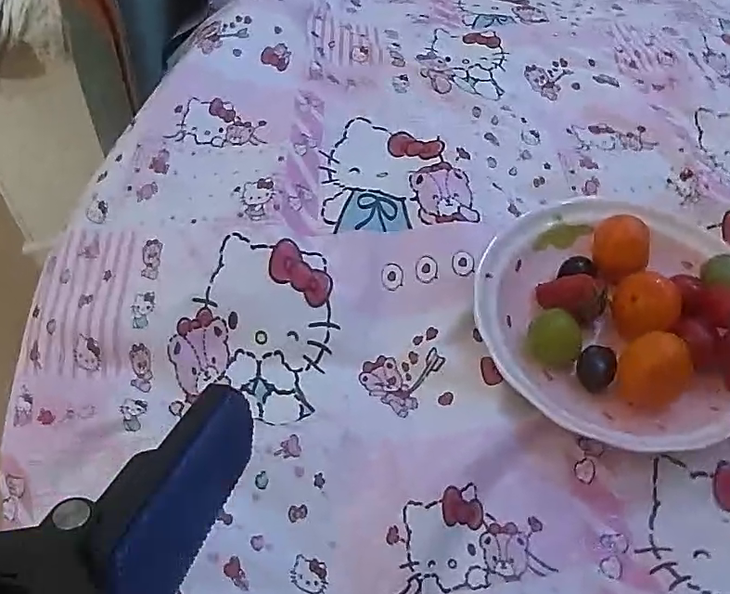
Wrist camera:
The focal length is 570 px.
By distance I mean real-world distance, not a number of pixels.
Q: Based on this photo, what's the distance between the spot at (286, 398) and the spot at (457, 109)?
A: About 297 mm
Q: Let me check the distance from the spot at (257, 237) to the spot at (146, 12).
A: About 291 mm
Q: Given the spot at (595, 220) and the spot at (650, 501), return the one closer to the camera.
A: The spot at (650, 501)
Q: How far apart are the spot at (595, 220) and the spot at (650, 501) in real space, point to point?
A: About 201 mm
